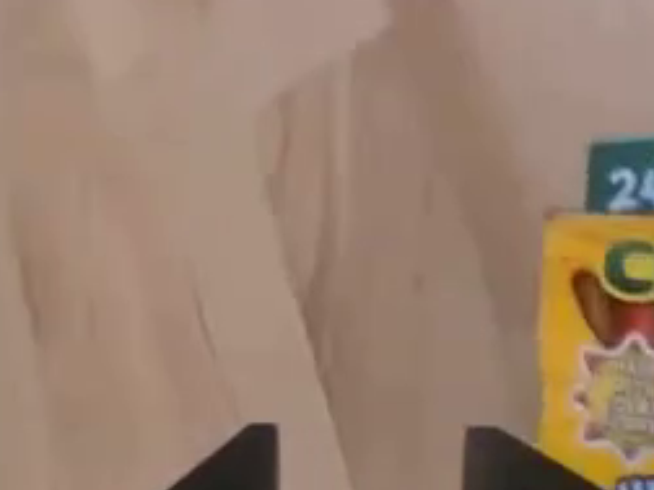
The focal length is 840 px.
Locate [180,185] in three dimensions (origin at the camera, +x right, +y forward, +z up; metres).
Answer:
(-0.040, 0.232, 0.016)

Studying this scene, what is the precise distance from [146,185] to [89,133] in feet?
0.097

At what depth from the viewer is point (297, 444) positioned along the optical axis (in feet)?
0.664

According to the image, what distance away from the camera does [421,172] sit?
0.195 m

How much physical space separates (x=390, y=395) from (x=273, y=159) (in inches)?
2.67

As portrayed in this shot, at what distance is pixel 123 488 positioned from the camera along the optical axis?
230mm

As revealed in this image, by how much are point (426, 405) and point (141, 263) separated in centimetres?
9.5

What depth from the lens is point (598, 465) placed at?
143 millimetres

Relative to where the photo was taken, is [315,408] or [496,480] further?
[315,408]

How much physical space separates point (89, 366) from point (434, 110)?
0.405 ft

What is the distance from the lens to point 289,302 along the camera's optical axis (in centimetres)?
20.9

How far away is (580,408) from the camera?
0.476ft

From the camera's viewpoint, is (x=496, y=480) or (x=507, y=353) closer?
(x=496, y=480)

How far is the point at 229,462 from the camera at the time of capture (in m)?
0.087

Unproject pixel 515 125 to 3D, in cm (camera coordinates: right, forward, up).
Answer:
(4.0, 18.5, 2.5)

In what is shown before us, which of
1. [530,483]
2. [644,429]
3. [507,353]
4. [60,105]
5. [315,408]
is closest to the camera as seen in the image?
[530,483]

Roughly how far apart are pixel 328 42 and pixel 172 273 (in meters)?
0.073

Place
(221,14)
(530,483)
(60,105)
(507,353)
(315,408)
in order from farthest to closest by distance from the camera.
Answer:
(60,105) > (221,14) > (315,408) > (507,353) > (530,483)

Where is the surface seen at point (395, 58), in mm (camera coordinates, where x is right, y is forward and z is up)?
(16, 202, 43)

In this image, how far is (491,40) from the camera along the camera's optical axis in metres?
0.190

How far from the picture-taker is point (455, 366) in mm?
184

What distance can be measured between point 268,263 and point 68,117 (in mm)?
89

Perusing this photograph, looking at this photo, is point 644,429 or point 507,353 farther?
point 507,353
